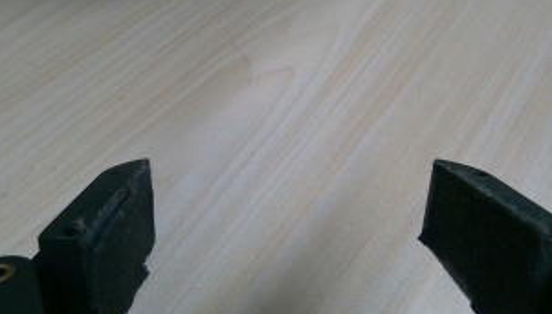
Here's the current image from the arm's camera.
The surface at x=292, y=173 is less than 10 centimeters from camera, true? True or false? False.
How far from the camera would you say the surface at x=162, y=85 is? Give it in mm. 189
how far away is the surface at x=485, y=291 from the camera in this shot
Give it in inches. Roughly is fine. 3
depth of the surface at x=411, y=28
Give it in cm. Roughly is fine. 22
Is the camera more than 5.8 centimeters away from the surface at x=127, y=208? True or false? True.
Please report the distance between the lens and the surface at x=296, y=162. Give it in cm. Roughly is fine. 17
